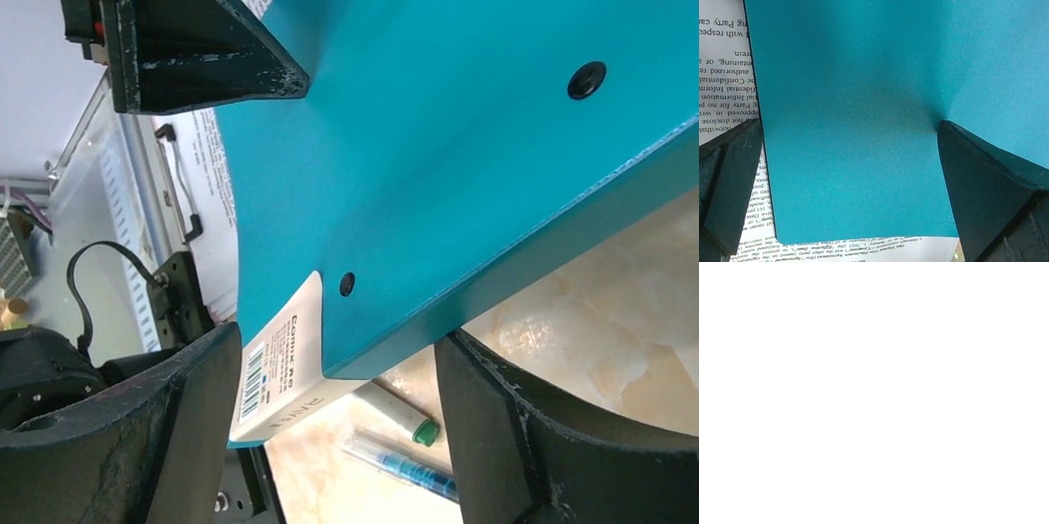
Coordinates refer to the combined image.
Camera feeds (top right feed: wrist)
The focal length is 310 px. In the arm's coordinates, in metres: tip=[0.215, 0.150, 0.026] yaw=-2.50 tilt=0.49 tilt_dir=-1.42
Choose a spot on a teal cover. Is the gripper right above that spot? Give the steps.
Teal cover: at (862, 60)
Where the gripper would land: (848, 129)
Offset right in the picture ≈ 0.005 m
Offset up in the picture ≈ 0.035 m
Picture right, in the arm's axes = (cos(yaw), sin(yaw)) = (cos(-2.50), sin(-2.50)) = (-0.801, -0.598)
Picture up, in the arm's axes = (-sin(yaw), cos(yaw)) = (0.598, -0.801)
Move = offset right × picture right + offset up × picture up = 0.005 × (-0.801, -0.598) + 0.035 × (0.598, -0.801) = (0.017, -0.031) m
Target = tip + move = (0.215, 0.150) + (0.017, -0.031) = (0.232, 0.119) m
Length of the move = √(0.017² + (-0.031)²) = 0.035 m
Lined up (within 0.02 m)? 0.035 ≥ 0.02, so no
